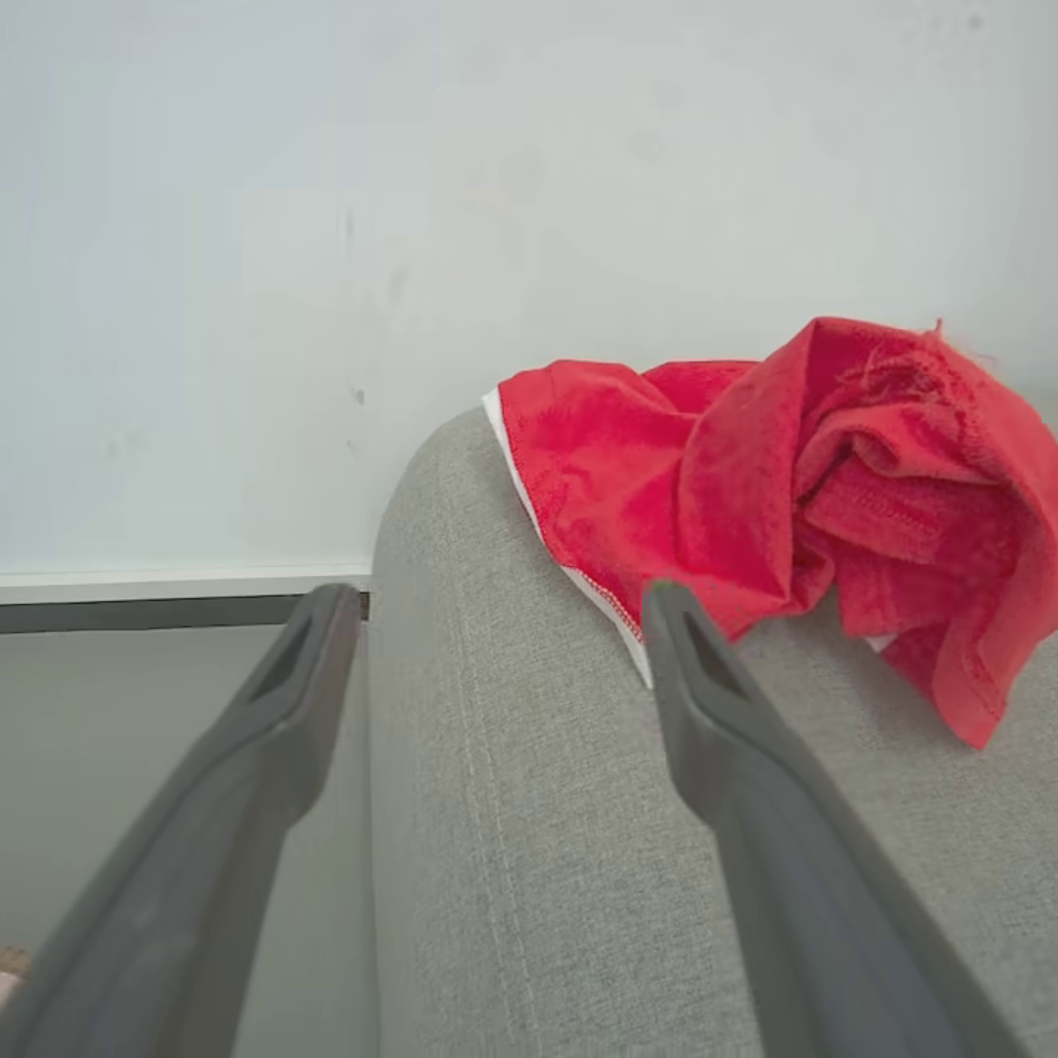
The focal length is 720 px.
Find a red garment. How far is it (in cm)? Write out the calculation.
Location: (848, 465)
Opposite edges: (760, 619), (855, 322)
Apparent size = sqrt((855 - 760)^2 + (619 - 322)^2) = 312 px
Real size ≈ 9.5 cm
Depth = focal length * real size / apparent size = 720 * 9.5 / 312 = 21.9 cm
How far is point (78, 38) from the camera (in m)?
0.386
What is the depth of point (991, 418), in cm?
19.7
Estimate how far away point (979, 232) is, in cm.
53.2
